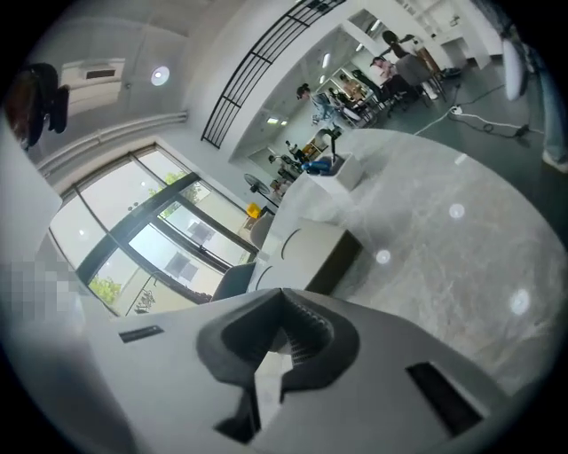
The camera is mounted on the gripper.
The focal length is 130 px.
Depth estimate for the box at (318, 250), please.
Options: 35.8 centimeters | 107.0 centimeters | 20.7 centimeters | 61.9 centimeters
20.7 centimeters
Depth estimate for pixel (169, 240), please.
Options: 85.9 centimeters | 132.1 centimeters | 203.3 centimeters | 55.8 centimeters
203.3 centimeters
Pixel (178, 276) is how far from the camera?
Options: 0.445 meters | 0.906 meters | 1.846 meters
1.846 meters
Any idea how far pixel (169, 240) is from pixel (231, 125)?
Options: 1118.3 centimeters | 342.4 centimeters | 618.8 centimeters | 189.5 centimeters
342.4 centimeters
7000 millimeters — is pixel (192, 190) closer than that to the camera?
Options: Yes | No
Yes
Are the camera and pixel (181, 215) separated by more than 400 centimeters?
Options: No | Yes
No
